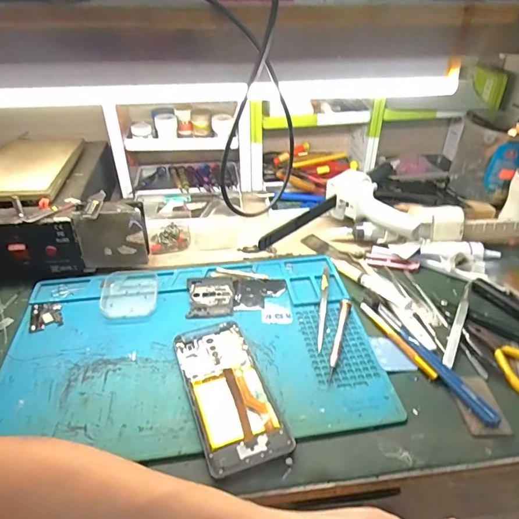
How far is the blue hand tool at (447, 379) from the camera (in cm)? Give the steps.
Edges: (400, 328), (498, 426)
Physical span parallel to the image plane: about 13.7 cm
Apparent span = sqrt((498 - 400)^2 + (426 - 328)^2) = 139 px
Focal length: about 410 px
Depth = focal length * physical span / apparent span = 410 * 13.7 / 139 = 40.4 cm
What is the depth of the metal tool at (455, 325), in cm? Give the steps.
Edges: (469, 281), (447, 367)
Physical span parallel to the image plane: about 9.8 cm
Apparent span = sqrt((469 - 447)^2 + (367 - 281)^2) = 89 px
Depth = focal length * physical span / apparent span = 410 * 9.8 / 89 = 45.1 cm
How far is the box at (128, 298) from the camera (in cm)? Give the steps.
Edges: (100, 295), (157, 295)
Physical span parallel to the image plane: about 6.9 cm
Apparent span = 157 - 100 = 57 px
Depth = focal length * physical span / apparent span = 410 * 6.9 / 57 = 49.6 cm
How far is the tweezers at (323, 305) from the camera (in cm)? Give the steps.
Edges: (326, 267), (319, 353)
Physical span parallel to the image plane: about 10.1 cm
Apparent span = sqrt((326 - 319)^2 + (353 - 267)^2) = 86 px
Depth = focal length * physical span / apparent span = 410 * 10.1 / 86 = 48.2 cm
